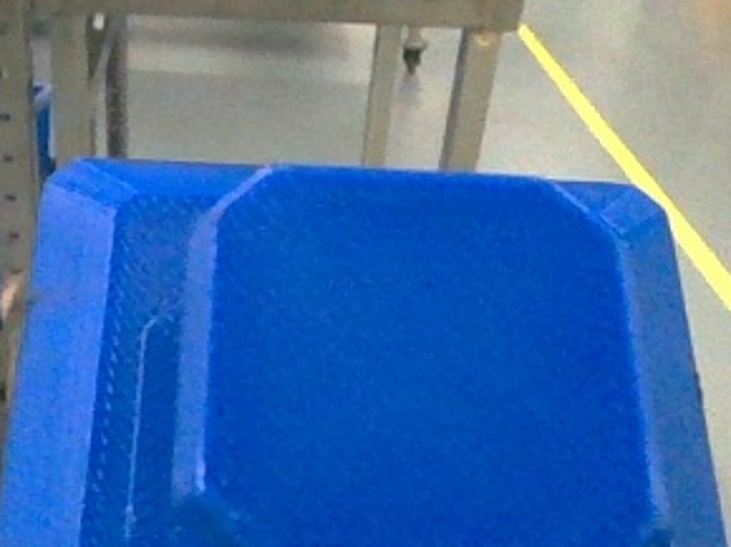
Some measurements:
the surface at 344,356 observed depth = 2.5 in.
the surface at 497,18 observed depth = 46.4 in.
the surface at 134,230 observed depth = 2.7 in.
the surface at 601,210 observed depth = 2.8 in.
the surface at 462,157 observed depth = 49.5 in.
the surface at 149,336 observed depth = 2.6 in.
